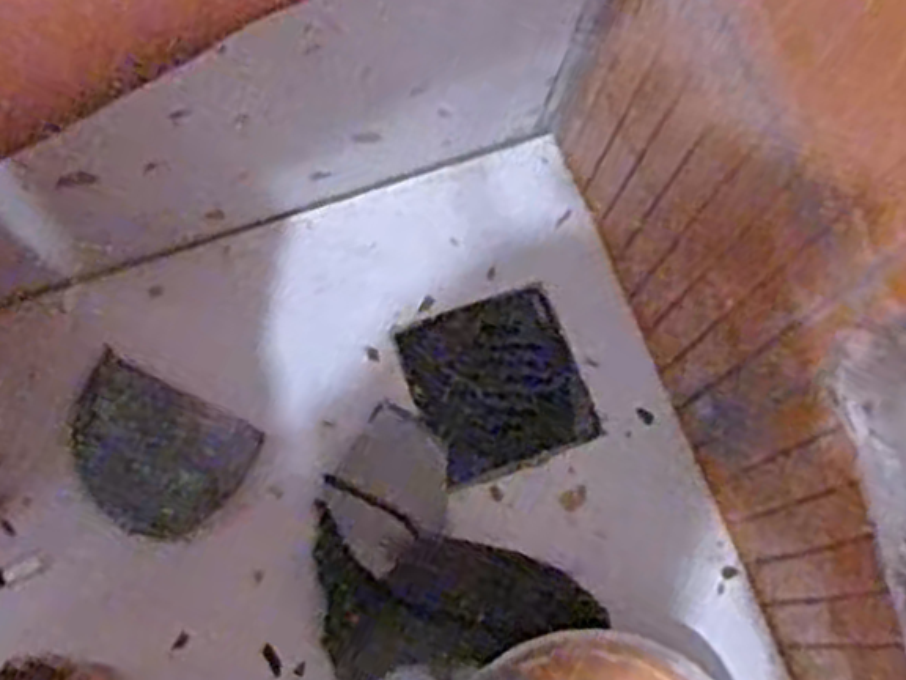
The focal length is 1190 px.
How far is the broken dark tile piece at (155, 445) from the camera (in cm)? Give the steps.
Edge pixels: (72, 405), (239, 492)
True size ~ 11.6 cm
Size in the image = sqrt((239 - 72)**2 + (492 - 405)**2) = 188 px
Distance from the camera = focal length * true size / size in the image = 1190 * 11.6 / 188 = 73.4 cm
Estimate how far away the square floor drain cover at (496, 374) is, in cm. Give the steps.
Edge pixels: (465, 304), (529, 465)
True size ~ 11.3 cm
Size in the image = sqrt((529 - 465)**2 + (465 - 304)**2) = 173 px
Distance from the camera = focal length * true size / size in the image = 1190 * 11.3 / 173 = 77.7 cm
